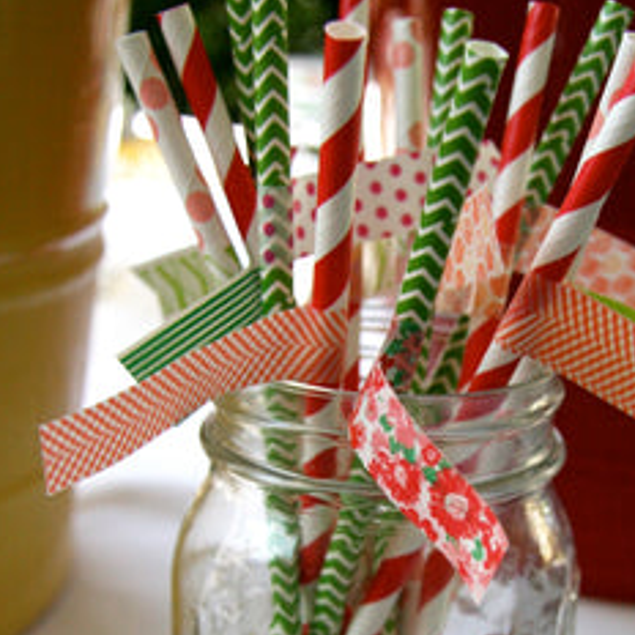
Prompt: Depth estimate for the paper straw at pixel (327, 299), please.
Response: I'd estimate 444 millimeters.

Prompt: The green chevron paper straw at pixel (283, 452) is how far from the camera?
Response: Roughly 464 millimeters from the viewpoint.

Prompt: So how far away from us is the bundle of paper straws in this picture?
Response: The depth is 481 millimeters.

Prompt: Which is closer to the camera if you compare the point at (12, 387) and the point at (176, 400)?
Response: the point at (176, 400)

